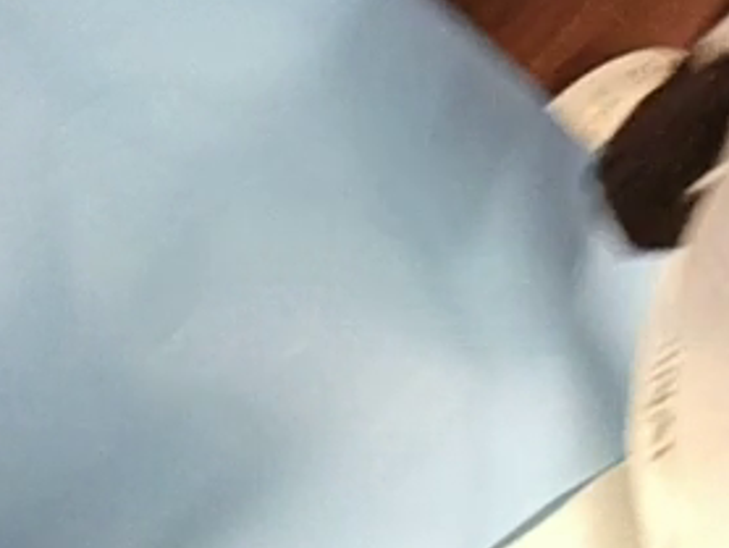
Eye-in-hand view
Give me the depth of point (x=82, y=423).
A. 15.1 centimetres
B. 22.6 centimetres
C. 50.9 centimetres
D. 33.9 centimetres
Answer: A.
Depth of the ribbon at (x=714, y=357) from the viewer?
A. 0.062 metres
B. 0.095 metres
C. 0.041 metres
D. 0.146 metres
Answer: D.
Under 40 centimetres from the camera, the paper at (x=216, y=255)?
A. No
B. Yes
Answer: B.
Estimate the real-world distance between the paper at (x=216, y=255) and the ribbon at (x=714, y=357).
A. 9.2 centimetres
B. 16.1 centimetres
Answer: A.
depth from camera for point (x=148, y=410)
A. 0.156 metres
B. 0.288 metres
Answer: A.
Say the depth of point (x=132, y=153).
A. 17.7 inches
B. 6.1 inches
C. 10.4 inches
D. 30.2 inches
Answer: B.
